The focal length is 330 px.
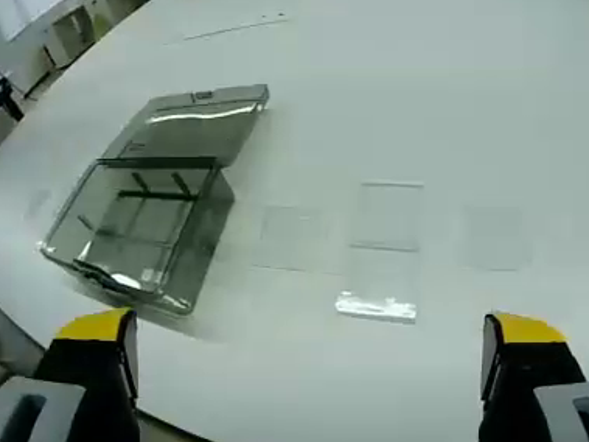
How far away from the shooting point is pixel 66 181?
373 mm

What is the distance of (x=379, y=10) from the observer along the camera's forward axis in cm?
44.0

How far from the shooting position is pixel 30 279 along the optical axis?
0.934ft

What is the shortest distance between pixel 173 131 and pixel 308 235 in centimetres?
19.8

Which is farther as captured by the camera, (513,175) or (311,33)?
(311,33)

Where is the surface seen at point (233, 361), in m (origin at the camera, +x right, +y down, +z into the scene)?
(-0.039, 0.094, 0.201)

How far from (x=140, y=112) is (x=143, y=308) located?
241 millimetres

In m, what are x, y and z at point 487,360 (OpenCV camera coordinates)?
(0.061, 0.048, 0.086)

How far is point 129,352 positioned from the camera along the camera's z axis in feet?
0.29

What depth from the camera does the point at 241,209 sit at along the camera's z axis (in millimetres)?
271

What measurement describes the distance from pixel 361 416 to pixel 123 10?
446.0 cm

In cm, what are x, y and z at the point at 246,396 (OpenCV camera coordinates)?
(-3.0, 11.2, 18.6)

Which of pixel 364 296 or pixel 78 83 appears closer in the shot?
pixel 364 296

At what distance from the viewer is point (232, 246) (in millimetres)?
252

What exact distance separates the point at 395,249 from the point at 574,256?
13.9 cm

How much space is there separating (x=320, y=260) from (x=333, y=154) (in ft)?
0.34

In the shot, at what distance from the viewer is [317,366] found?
0.19 meters

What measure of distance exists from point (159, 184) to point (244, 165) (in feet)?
0.28

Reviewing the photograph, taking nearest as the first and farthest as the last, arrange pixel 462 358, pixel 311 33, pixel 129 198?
pixel 462 358 → pixel 129 198 → pixel 311 33

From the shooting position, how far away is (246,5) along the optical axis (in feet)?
1.97

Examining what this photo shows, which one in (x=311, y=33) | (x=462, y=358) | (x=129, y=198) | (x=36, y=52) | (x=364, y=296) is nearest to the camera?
(x=462, y=358)

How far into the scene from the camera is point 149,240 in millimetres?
276

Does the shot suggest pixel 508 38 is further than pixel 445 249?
Yes
